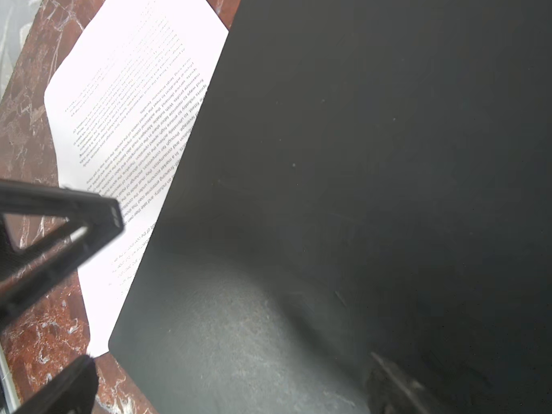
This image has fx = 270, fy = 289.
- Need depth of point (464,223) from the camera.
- It's about 12.3 centimetres away.
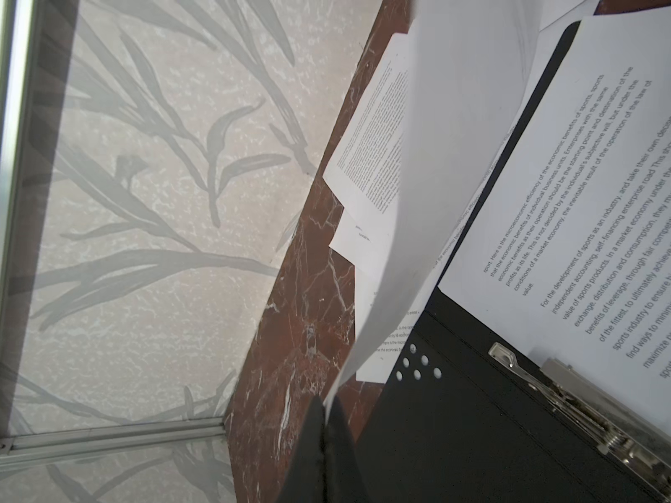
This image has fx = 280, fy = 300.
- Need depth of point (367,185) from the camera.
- It's about 37.0 centimetres away.
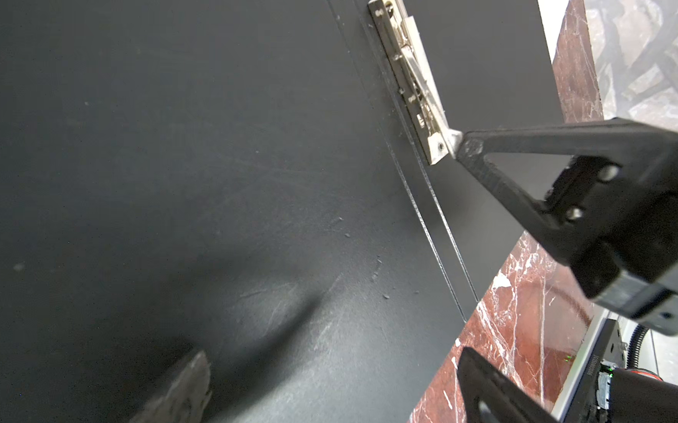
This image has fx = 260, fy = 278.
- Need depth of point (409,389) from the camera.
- It's about 15.3 centimetres away.
